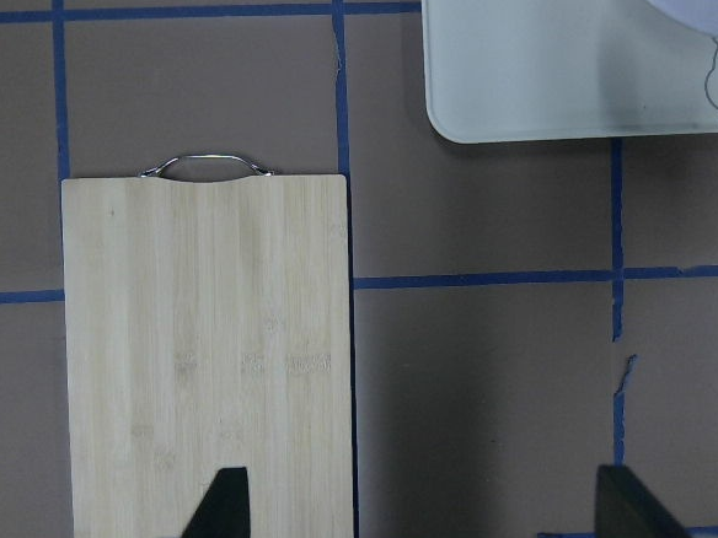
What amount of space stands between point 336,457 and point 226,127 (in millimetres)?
304

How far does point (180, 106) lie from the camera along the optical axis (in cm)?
49.6

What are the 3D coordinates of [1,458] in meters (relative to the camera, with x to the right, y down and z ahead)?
(-0.314, 0.167, 0.506)

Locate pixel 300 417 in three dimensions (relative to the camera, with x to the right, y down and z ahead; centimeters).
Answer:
(-5.1, 13.0, 49.8)

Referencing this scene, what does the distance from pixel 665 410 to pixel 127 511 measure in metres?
0.483

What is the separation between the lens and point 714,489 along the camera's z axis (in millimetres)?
500

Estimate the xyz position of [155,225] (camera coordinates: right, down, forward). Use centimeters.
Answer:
(-17.5, -3.8, 49.5)

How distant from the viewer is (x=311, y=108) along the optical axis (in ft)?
1.625

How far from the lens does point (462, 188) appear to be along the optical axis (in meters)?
0.496

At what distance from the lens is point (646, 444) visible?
49.7cm

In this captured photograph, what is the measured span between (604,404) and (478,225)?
19.4 cm

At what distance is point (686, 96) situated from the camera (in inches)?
19.33

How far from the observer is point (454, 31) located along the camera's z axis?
0.489 metres

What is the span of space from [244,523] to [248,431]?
37.2cm

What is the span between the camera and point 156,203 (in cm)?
49.4

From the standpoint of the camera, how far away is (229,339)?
49.7 cm

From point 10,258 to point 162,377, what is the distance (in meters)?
0.168

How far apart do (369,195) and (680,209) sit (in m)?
0.274
